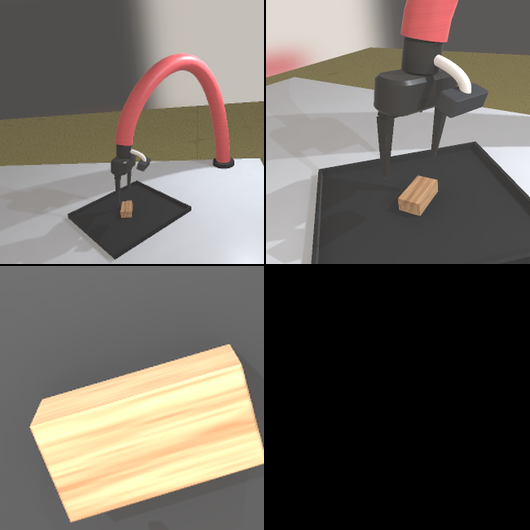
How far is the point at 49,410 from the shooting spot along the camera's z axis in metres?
0.173

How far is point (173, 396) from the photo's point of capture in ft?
0.525

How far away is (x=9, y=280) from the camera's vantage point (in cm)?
17.1

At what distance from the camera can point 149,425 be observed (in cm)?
16.4
